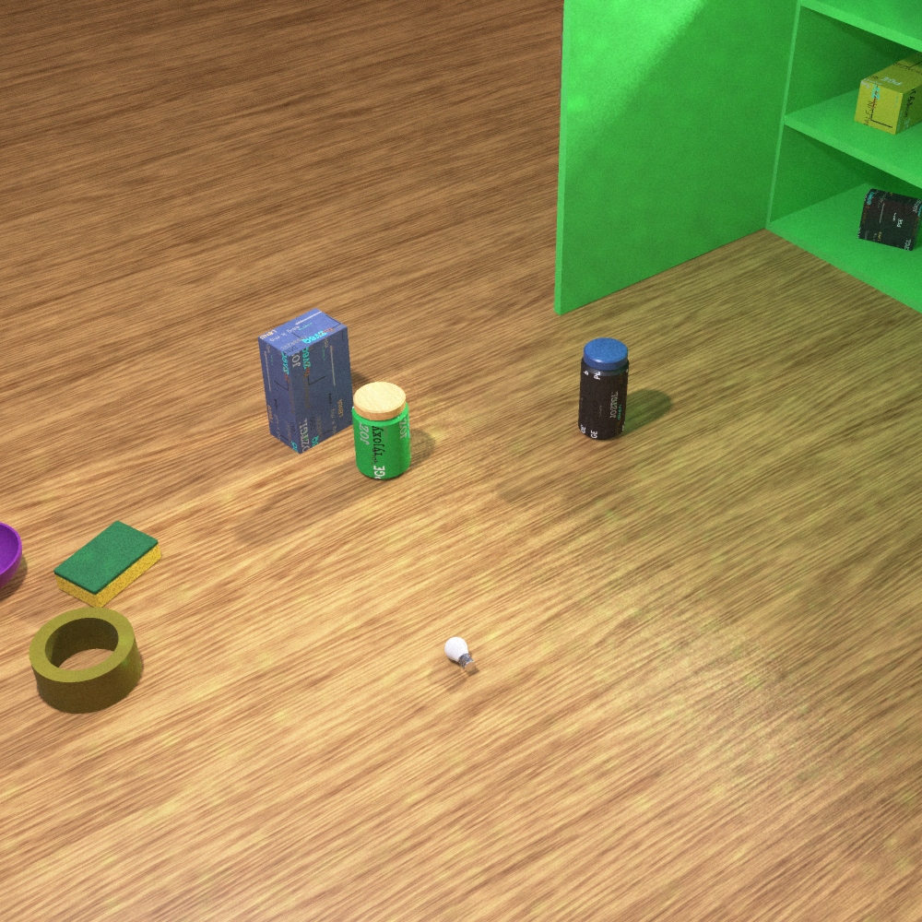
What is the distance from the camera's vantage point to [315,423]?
174.0 cm

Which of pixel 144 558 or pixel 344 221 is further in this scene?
pixel 344 221

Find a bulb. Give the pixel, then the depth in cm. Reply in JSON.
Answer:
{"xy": [459, 653], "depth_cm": 144.4}

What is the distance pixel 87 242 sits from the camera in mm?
2183

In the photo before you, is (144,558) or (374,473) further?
(374,473)

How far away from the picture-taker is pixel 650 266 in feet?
6.75

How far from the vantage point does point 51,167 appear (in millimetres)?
2395

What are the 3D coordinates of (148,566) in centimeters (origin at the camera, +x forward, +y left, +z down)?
(157.9, 36.3, 12.3)

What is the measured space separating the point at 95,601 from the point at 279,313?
63.0 centimetres

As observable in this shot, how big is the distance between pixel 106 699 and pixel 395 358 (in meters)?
0.69

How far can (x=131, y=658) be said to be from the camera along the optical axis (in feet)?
4.66

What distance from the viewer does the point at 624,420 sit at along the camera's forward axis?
1761mm

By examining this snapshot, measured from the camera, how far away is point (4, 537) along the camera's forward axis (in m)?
1.59

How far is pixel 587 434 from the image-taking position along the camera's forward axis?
1756 millimetres

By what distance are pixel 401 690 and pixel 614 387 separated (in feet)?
1.64

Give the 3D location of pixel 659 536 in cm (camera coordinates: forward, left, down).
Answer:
(161.3, -23.6, 8.9)

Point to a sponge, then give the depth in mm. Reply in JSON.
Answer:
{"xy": [107, 564], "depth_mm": 1546}

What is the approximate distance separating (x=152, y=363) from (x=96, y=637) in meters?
0.55

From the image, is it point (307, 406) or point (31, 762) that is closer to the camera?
point (31, 762)
